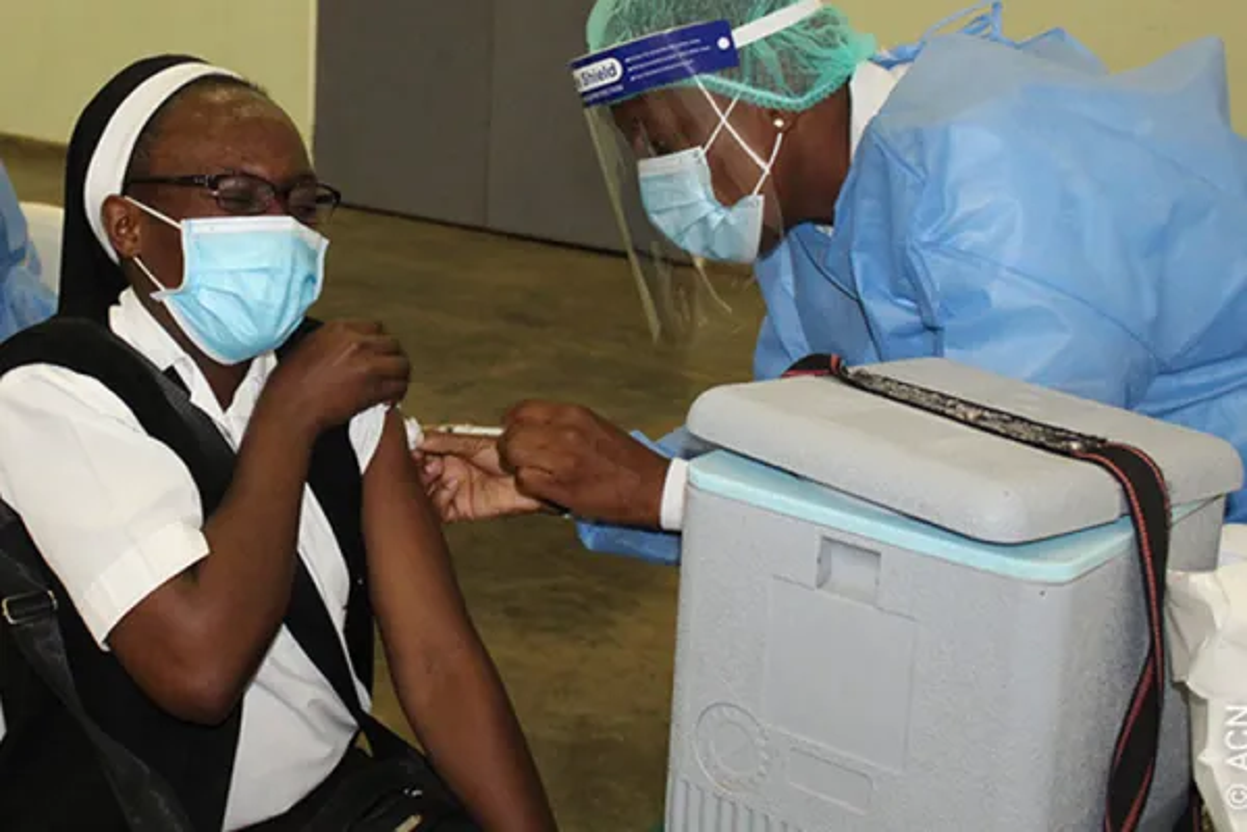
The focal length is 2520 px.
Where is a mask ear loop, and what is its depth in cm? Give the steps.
Location: (140, 263)
Edge pixels: (148, 206), (158, 298)
Size in pixels = sqrt((158 - 148)^2 + (298 - 206)^2) = 93 px
True size: about 7.0 cm
Depth = focal length * true size / size in pixels = 2520 * 7.0 / 93 = 189.7 cm
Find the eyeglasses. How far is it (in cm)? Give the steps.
Location: (258, 194)
Edge pixels: (131, 179), (337, 204)
Size in pixels = sqrt((337 - 131)^2 + (204 - 179)^2) = 208 px
True size: about 15.6 cm
Depth = focal length * true size / size in pixels = 2520 * 15.6 / 208 = 189.0 cm
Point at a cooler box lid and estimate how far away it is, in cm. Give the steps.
Location: (954, 450)
Edge pixels: (688, 417), (1237, 483)
Size in pixels = sqrt((1237 - 688)^2 + (483 - 417)^2) = 553 px
True size: about 33.6 cm
Depth = focal length * true size / size in pixels = 2520 * 33.6 / 553 = 153.1 cm
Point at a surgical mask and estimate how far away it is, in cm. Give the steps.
Location: (242, 281)
Edge pixels: (152, 298), (323, 261)
Size in pixels = sqrt((323 - 152)^2 + (298 - 261)^2) = 175 px
True size: about 13.2 cm
Depth = focal length * true size / size in pixels = 2520 * 13.2 / 175 = 190.1 cm
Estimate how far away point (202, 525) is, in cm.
181.3
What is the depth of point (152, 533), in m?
1.765
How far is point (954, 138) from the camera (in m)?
1.906
